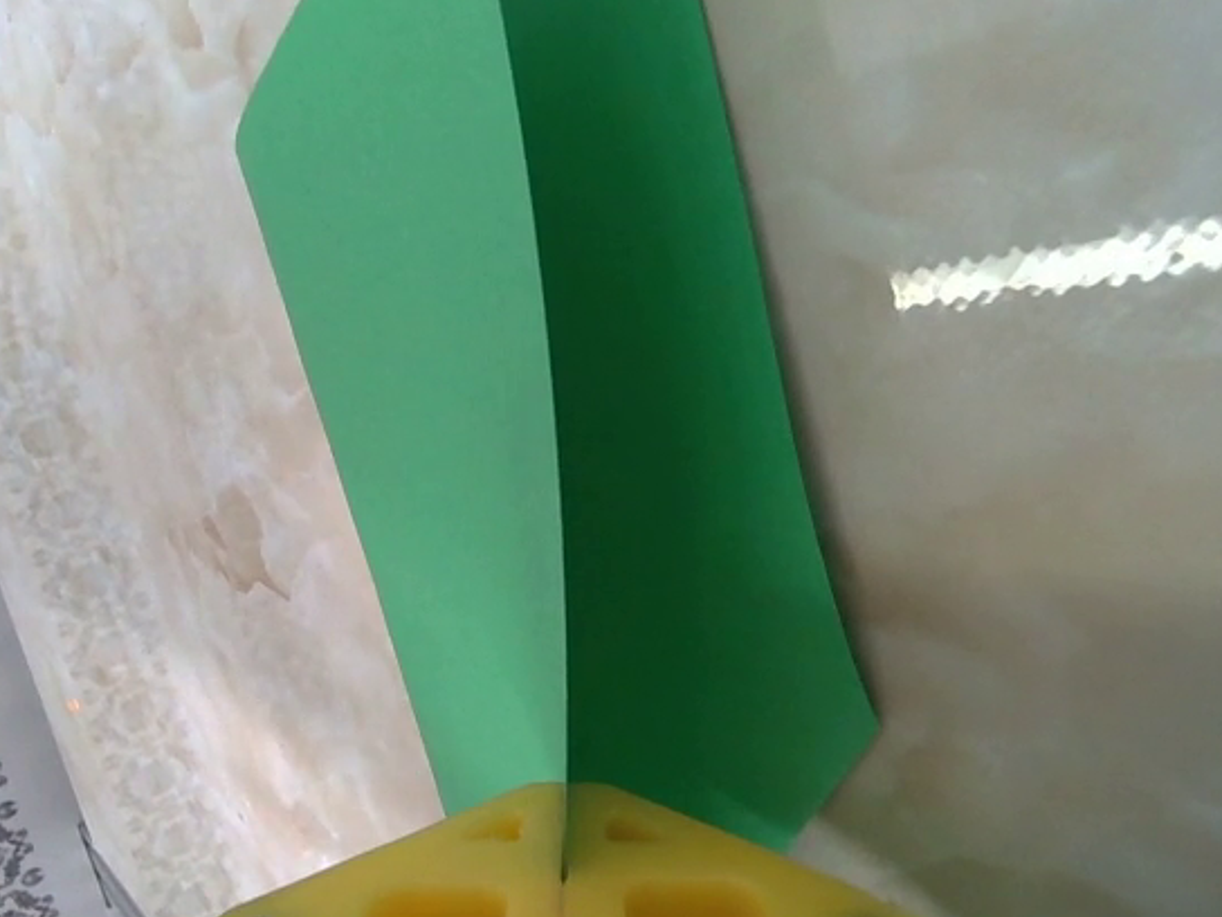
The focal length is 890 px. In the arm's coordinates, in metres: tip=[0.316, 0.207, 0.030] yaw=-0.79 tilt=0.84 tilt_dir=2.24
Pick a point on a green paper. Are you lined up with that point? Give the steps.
Green paper: pixel (380, 156)
Where the gripper would land if it went straight down: (639, 782)
Error right in the picture: about -0.054 m
Error up in the picture: about 0.066 m
Picture right, in the arm's axes = (cos(yaw), sin(yaw)) = (cos(-0.79), sin(-0.79)) = (0.704, -0.710)
Picture up, in the arm's axes = (-sin(yaw), cos(yaw)) = (0.710, 0.704)
Move = error right * picture right + error up * picture up = -0.054 * (0.704, -0.710) + 0.066 * (0.710, 0.704) = (0.009, 0.085) m
Target = tip + move = (0.316, 0.207) + (0.009, 0.085) = (0.325, 0.292) m
Length of the move = sqrt(0.009^2 + 0.085^2) = 0.085 m
Lined up (within 0.02 m)? 0.085 >= 0.02, so no
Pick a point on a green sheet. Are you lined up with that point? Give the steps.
Green sheet: pixel (645, 529)
Where the gripper would land if it went straight down: (639, 782)
Error right in the picture: about -0.003 m
Error up in the picture: about 0.030 m
Picture right, in the arm's axes = (cos(yaw), sin(yaw)) = (cos(-0.79), sin(-0.79)) = (0.704, -0.710)
Picture up, in the arm's axes = (-sin(yaw), cos(yaw)) = (0.710, 0.704)
Move = error right * picture right + error up * picture up = -0.003 * (0.704, -0.710) + 0.030 * (0.710, 0.704) = (0.019, 0.023) m
Target = tip + move = (0.316, 0.207) + (0.019, 0.023) = (0.335, 0.230) m
Length of the move = sqrt(0.019^2 + 0.023^2) = 0.030 m
Lined up (within 0.02 m)? 0.030 >= 0.02, so no
